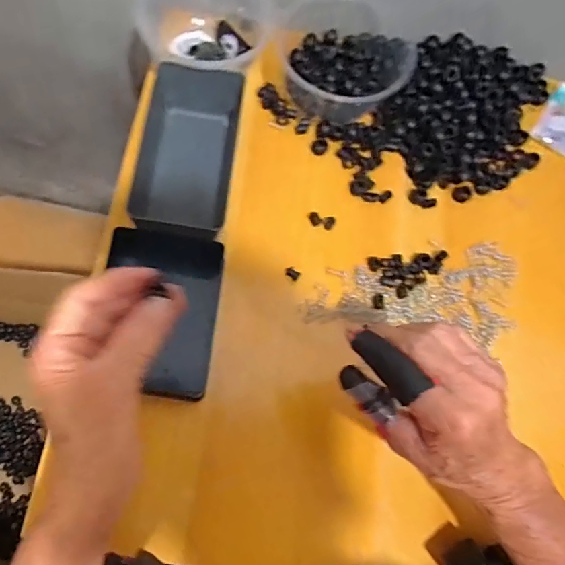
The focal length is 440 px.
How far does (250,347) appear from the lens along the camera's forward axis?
0.41m

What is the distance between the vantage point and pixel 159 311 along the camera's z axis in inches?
9.48

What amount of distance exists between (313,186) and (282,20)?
0.625 feet

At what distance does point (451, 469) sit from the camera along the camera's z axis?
0.29 meters

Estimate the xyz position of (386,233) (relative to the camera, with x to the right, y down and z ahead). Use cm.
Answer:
(10.1, -4.5, 49.6)

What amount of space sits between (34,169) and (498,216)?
850 millimetres

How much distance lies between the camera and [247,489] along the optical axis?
359 mm

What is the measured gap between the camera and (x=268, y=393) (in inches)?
15.74

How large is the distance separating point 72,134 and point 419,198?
2.069 ft

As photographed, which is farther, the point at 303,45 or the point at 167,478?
the point at 303,45

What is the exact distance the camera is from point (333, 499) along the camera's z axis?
14.68 inches

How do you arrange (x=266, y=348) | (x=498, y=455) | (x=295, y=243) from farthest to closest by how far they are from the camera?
(x=295, y=243) → (x=266, y=348) → (x=498, y=455)

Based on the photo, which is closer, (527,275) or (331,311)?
(331,311)

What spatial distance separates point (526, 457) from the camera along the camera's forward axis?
0.32 m

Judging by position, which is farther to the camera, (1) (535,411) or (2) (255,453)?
(1) (535,411)

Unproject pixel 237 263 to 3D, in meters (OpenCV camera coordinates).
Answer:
(-0.049, -0.016, 0.448)

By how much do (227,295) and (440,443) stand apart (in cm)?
23.3

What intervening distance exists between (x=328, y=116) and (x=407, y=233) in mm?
160

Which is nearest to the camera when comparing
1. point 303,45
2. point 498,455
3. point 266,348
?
point 498,455

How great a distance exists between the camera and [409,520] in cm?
37.7

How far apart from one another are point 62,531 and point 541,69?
68.2 centimetres

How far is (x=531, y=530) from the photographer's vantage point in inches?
11.92

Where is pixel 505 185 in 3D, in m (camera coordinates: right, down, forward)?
(0.231, -0.096, 0.546)
